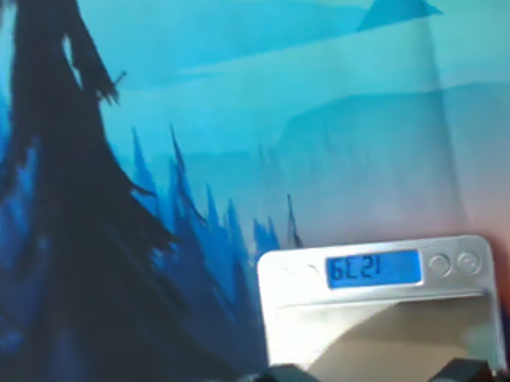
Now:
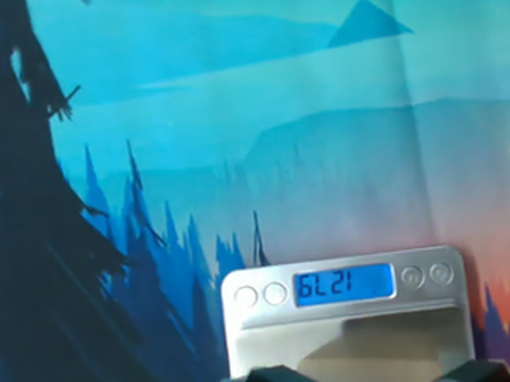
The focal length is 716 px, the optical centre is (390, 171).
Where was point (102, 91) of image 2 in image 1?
[146, 76]
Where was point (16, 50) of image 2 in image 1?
[67, 37]
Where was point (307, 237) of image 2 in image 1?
[339, 221]
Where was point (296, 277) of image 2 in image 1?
[328, 261]
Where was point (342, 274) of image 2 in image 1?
[371, 259]
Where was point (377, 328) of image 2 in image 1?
[405, 313]
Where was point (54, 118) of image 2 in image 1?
[104, 103]
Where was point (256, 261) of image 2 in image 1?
[290, 243]
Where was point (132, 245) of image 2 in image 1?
[178, 224]
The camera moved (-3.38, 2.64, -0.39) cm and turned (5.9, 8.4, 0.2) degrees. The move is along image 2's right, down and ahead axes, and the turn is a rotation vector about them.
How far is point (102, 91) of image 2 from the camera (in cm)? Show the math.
Match in image 1: (146, 76)
Lens distortion: small
With the camera's turn undone = (146, 76) rotated by (-5.9, -8.4, -0.2) degrees = (24, 148)
Disparity in x = 24 - 102 = -78 px
Pixels from centre = 24 - 390 = -366 px
Depth = (focal length × move right - pixels from centre × move ahead) / disparity = (716 × (-3.38) - (-366) × (-0.39)) / (-78) = (-2420.08 - 142.74) / (-78) = -2562.82 / (-78) = 32.9 cm
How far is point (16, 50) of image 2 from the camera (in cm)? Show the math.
Match in image 1: (67, 37)
Lens distortion: small
With the camera's turn undone = (67, 37) rotated by (-5.9, -8.4, -0.2) degrees = (-64, 106)
Disparity in x = -64 - 16 = -80 px
Pixels from centre = -64 - 390 = -454 px
Depth = (focal length × move right - pixels from centre × move ahead) / disparity = (716 × (-3.38) - (-454) × (-0.39)) / (-80) = (-2420.08 - 177.06) / (-80) = -2597.14 / (-80) = 32.5 cm
